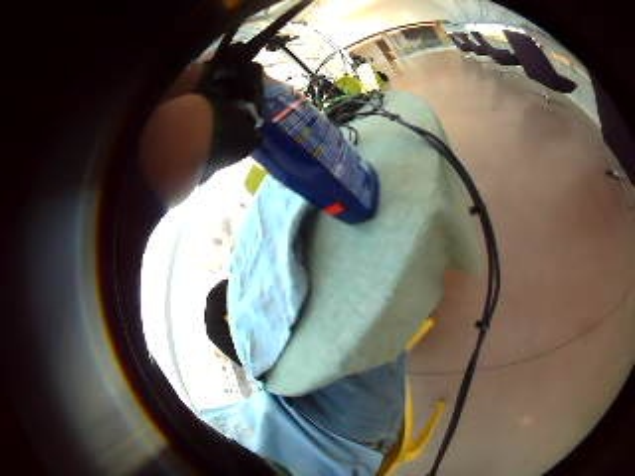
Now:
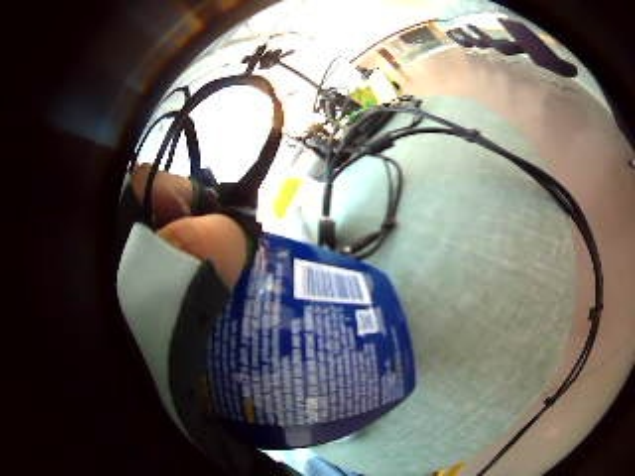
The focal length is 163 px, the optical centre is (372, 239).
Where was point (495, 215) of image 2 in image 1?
[400, 149]
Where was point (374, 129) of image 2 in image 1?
[347, 115]
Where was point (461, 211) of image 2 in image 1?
[383, 150]
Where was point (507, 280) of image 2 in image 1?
[401, 173]
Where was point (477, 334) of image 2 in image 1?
[385, 200]
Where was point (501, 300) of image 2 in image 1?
[397, 182]
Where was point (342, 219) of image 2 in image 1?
hidden
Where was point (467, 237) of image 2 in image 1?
[383, 160]
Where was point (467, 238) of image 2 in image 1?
[383, 161]
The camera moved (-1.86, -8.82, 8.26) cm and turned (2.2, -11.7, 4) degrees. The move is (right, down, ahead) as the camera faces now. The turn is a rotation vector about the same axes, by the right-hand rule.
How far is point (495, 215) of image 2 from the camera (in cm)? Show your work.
In image 1: (400, 149)
Lens distortion: too large to triangulate
Estimated depth ≈ 8.4 cm
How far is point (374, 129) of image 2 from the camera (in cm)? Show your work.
In image 1: (347, 115)
Lens distortion: too large to triangulate
Estimated depth ≈ 26.3 cm
